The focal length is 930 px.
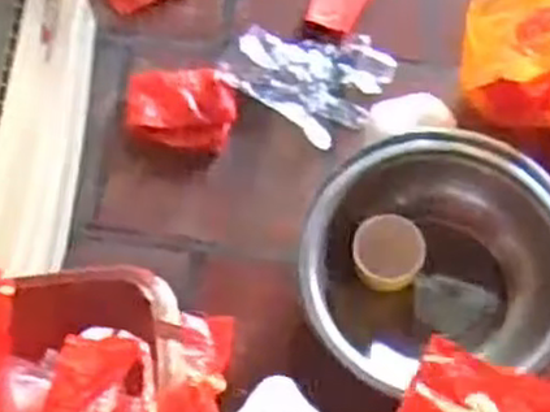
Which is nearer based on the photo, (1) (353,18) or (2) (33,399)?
(2) (33,399)

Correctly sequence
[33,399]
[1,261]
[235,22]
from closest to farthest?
1. [33,399]
2. [1,261]
3. [235,22]

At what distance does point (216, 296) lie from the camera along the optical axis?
1.258 m

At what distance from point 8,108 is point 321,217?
38.4 centimetres

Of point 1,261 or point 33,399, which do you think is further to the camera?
point 1,261

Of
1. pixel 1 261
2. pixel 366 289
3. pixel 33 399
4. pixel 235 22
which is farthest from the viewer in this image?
pixel 235 22

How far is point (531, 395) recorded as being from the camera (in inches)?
13.35

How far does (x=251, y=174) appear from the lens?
4.283 ft

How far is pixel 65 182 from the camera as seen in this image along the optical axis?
4.137 feet

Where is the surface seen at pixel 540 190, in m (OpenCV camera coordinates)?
(0.335, -0.020, 1.151)

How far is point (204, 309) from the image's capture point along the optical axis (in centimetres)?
124.9

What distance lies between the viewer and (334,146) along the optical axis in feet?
4.356

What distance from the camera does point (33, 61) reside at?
3.688 feet

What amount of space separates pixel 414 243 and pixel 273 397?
407mm

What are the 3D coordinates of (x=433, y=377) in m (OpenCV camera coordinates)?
(0.058, 0.063, 0.340)

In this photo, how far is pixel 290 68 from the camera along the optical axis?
4.513ft

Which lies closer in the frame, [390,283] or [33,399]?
[33,399]

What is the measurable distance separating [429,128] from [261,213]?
10.19 inches

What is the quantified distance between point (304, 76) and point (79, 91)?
317mm

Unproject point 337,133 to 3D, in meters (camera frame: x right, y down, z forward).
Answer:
(0.090, -0.104, 1.332)

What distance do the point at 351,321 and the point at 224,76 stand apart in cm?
42.0

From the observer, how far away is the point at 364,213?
1.175 metres

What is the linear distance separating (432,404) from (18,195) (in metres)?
0.816
